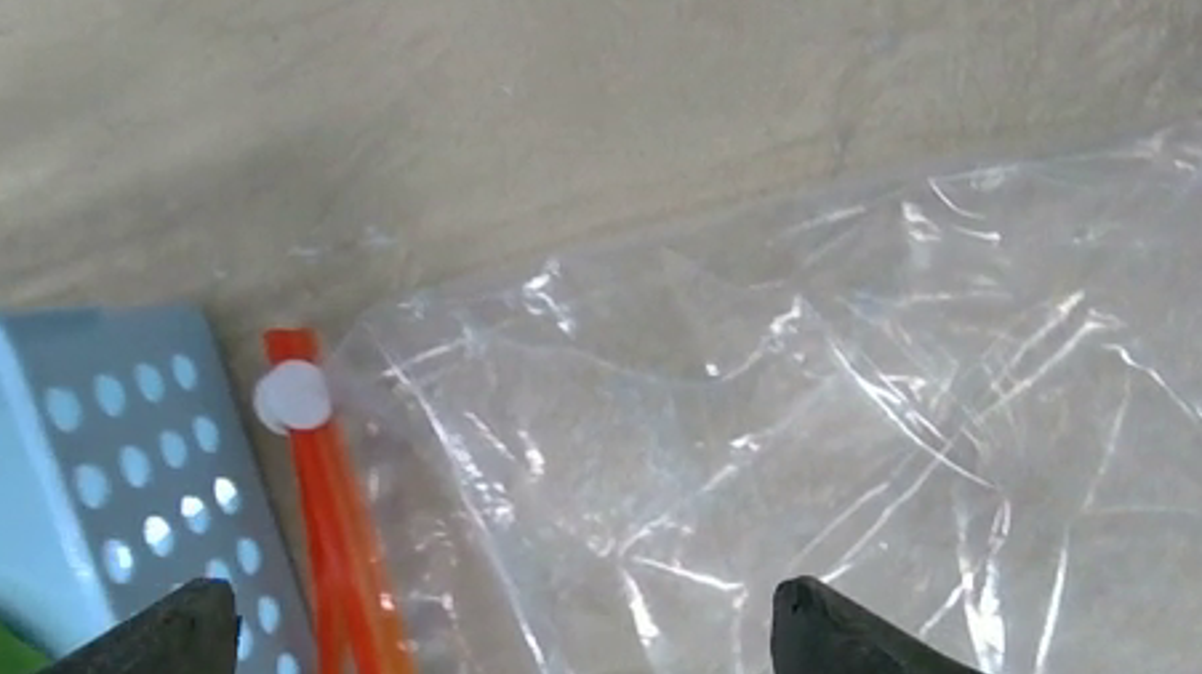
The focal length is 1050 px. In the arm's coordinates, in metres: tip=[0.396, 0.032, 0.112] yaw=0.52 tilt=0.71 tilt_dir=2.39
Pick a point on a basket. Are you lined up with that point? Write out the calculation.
Basket: pixel (62, 443)
Where the gripper would land, going straight down: (610, 471)
Error right in the image ≈ -0.082 m
Error up in the image ≈ 0.017 m
Image right, in the arm's axes = (cos(yaw), sin(yaw)) = (cos(0.52), sin(0.52)) = (0.868, 0.497)
Image up, in the arm's axes = (-sin(yaw), cos(yaw)) = (-0.497, 0.868)
Move = error right × image right + error up × image up = -0.082 × (0.868, 0.497) + 0.017 × (-0.497, 0.868) = (-0.080, -0.026) m
New position = tip + move = (0.396, 0.032) + (-0.080, -0.026) = (0.316, 0.006) m
Length of the move = √((-0.080)² + (-0.026)²) = 0.084 m
Lined up (within 0.02 m)? 0.084 ≥ 0.02, so no
